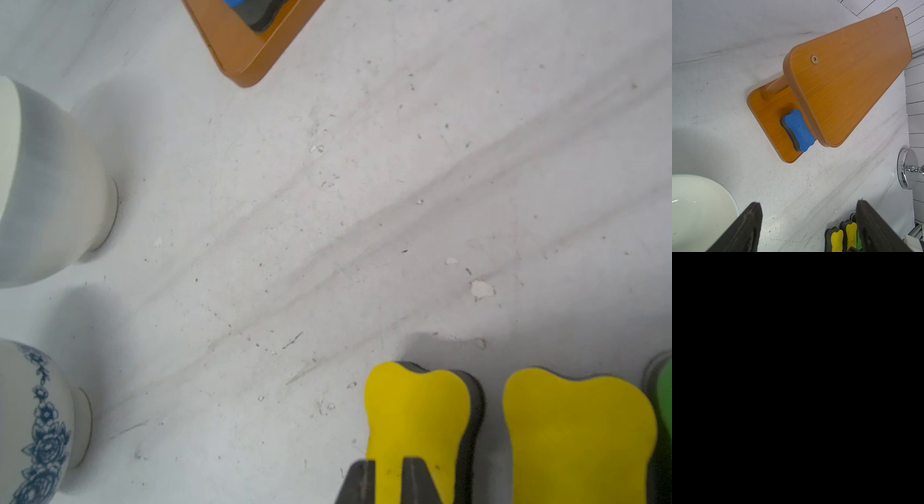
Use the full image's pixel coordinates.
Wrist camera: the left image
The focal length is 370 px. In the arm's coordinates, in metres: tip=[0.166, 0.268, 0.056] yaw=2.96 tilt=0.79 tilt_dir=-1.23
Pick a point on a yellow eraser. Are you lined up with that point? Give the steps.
Yellow eraser: at (412, 413)
Going straight down, the gripper lands at: (422, 457)
Offset right in the image ≈ -0.003 m
Offset up in the image ≈ 0.012 m
Image right, in the arm's axes = (cos(yaw), sin(yaw)) = (cos(2.96), sin(2.96)) = (-0.984, 0.181)
Image up, in the arm's axes = (-sin(yaw), cos(yaw)) = (-0.181, -0.984)
Move = offset right × image right + offset up × image up = -0.003 × (-0.984, 0.181) + 0.012 × (-0.181, -0.984) = (0.001, -0.012) m
New position = tip + move = (0.166, 0.268) + (0.001, -0.012) = (0.167, 0.256) m
Distance to move = √(0.001² + (-0.012)²) = 0.012 m
Lined up (within 0.02 m)? 0.012 < 0.02, so yes
